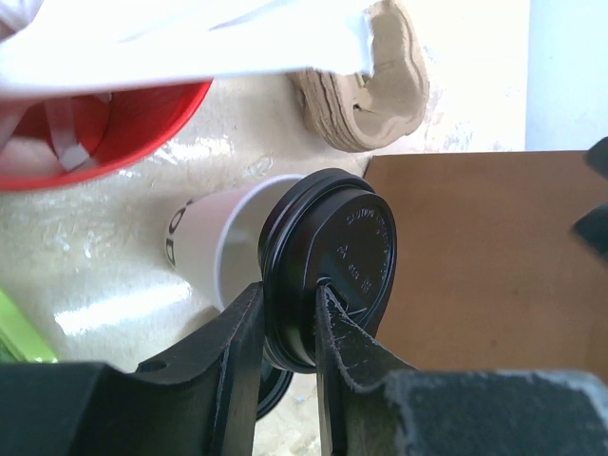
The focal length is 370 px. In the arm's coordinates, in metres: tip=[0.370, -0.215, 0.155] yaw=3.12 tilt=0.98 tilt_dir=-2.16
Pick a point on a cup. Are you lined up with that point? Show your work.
Cup: at (216, 261)
Going straight down, the gripper lands at: (289, 292)
Offset right in the picture: about -0.014 m
Offset up in the picture: about 0.010 m
Picture right, in the arm's axes = (cos(yaw), sin(yaw)) = (cos(3.12), sin(3.12)) = (-1.000, 0.022)
Picture up, in the arm's axes = (-sin(yaw), cos(yaw)) = (-0.022, -1.000)
Move = offset right * picture right + offset up * picture up = -0.014 * (-1.000, 0.022) + 0.010 * (-0.022, -1.000) = (0.014, -0.010) m
Target = tip + move = (0.370, -0.215) + (0.014, -0.010) = (0.384, -0.225) m
Distance to move = sqrt(0.014^2 + (-0.010)^2) = 0.017 m
Lined up (within 0.02 m)? 0.017 < 0.02, so yes
